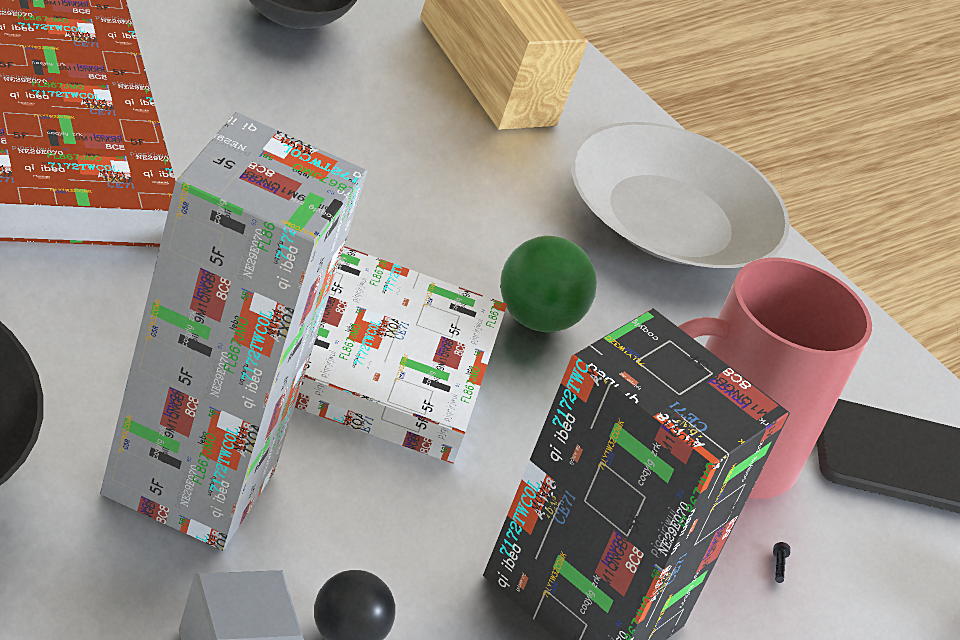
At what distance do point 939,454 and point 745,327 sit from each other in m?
0.194

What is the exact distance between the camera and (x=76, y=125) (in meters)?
1.321

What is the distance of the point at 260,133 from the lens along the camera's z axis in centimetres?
106.2

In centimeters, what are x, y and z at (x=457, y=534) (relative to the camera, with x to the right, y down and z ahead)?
(-1.2, 11.3, 119.3)

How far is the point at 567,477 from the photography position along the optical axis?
1.109m

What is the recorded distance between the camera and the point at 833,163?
117.15 inches

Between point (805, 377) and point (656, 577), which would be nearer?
point (656, 577)

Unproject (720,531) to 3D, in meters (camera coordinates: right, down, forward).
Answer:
(0.120, 0.105, 1.126)

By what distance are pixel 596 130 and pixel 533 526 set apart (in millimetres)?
414

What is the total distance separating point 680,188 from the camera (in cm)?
149.0

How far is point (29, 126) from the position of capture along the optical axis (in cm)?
130.8

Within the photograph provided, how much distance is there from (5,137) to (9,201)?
2.28 inches

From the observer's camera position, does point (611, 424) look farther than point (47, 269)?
No

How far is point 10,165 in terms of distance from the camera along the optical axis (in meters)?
1.277

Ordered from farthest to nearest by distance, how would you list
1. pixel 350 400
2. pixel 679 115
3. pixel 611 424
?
pixel 679 115, pixel 350 400, pixel 611 424

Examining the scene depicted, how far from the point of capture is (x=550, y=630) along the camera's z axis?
115.5 centimetres

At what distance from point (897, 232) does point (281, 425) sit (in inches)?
73.52
